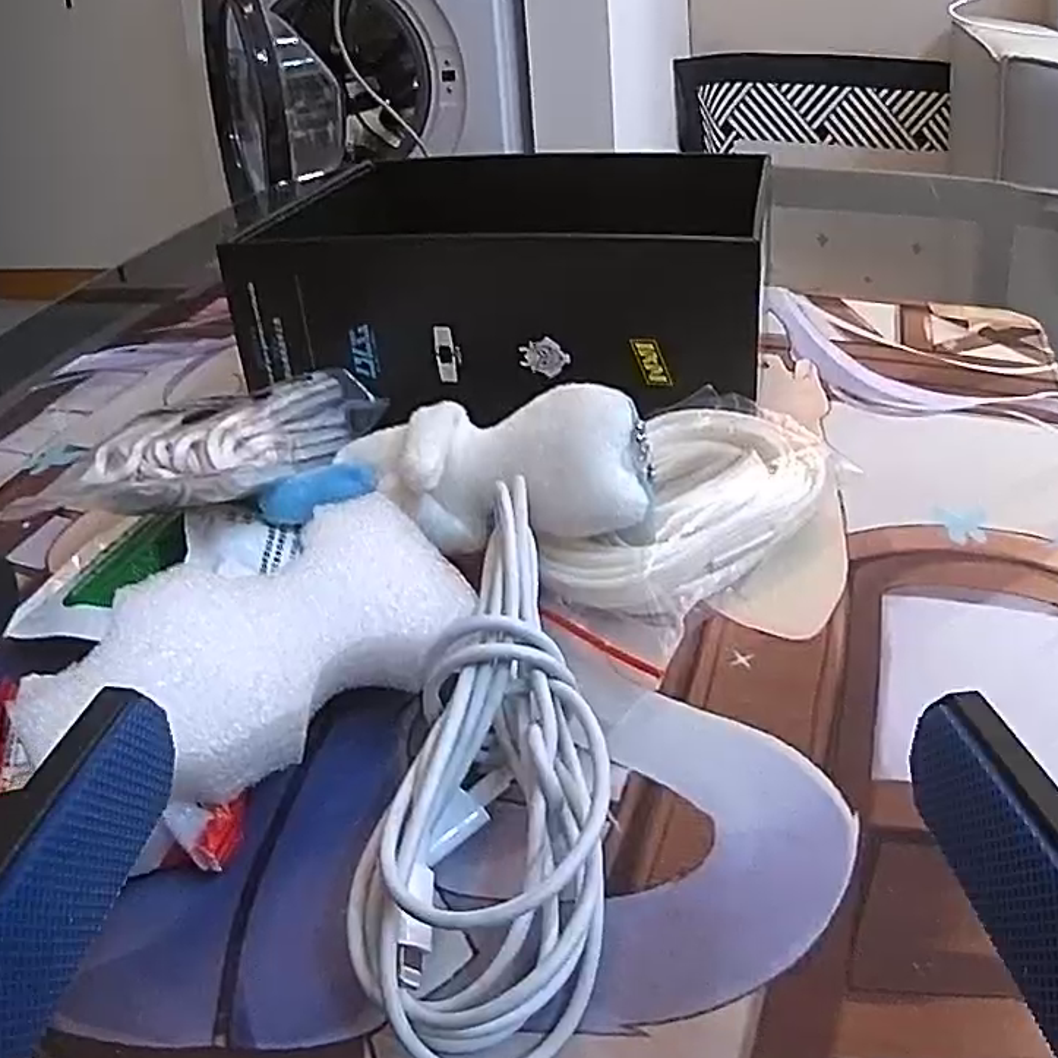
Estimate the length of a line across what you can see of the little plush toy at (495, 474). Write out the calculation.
Physical size ≈ 6.5 cm
Opposite edges: (377, 491), (645, 453)
Apparent size = √((645 − 377)² + (491 − 453)²) = 271 px
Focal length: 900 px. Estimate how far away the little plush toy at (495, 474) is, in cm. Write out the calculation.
Depth = focal length × physical size / apparent size = 900 × 6.5 / 271 = 21.6 cm
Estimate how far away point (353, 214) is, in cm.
36.4
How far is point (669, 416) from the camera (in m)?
0.261
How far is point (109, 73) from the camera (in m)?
1.582
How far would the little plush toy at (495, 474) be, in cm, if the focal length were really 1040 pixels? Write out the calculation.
Depth = focal length × physical size / apparent size = 1040 × 6.5 / 271 = 24.9 cm
